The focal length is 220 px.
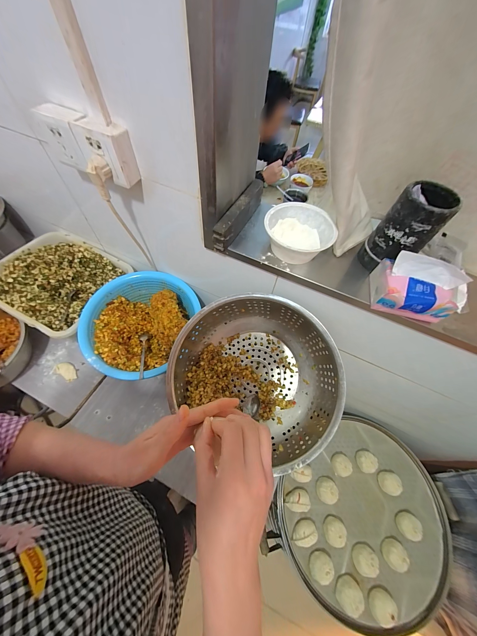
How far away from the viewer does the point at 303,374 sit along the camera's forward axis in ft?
1.929

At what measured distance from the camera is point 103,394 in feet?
2.158

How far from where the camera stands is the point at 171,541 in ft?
1.368

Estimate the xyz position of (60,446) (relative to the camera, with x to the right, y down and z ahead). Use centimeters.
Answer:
(-23.5, 16.9, 29.5)

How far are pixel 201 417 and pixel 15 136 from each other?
3.513ft

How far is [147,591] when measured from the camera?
267 millimetres

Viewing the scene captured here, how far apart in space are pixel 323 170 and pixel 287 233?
1225 millimetres

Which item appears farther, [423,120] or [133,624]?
[423,120]

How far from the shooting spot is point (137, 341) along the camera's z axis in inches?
27.00

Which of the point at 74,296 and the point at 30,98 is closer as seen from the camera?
the point at 30,98

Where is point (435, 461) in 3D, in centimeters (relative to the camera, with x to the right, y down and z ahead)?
(84.5, 61.6, 95.5)

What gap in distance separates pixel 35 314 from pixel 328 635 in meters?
1.779

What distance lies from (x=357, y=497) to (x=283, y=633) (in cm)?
78.1

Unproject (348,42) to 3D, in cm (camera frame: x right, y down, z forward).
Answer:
(13.3, -33.3, 26.9)

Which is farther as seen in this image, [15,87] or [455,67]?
[15,87]

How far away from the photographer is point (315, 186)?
4.543 ft

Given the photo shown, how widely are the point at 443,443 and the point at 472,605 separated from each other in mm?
439

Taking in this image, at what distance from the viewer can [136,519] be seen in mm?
337

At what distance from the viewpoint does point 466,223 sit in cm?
43.2

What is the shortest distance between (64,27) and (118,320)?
1.821ft

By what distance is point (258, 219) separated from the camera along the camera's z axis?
1.803 feet

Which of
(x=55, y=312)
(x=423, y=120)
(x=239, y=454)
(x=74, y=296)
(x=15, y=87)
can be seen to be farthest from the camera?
(x=74, y=296)

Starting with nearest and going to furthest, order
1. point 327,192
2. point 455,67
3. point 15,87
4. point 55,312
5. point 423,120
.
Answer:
point 455,67 < point 423,120 < point 15,87 < point 55,312 < point 327,192
